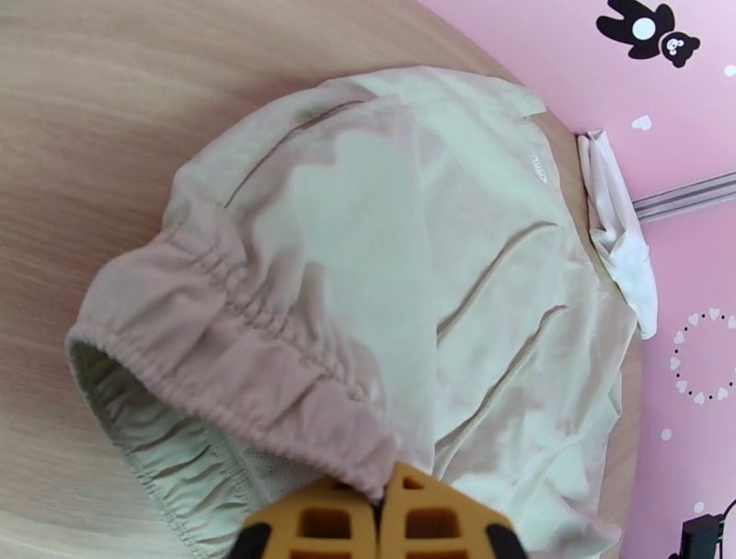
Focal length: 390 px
Prompt: Taking max over x of the image's centre point and the ruffled elastic waistband at 230,302, which would be picked, the centre or the object?
Response: The centre

Prompt: Suppose the right side of the image were blacked out. Would the ruffled elastic waistband at 230,302 be hidden?
Response: No

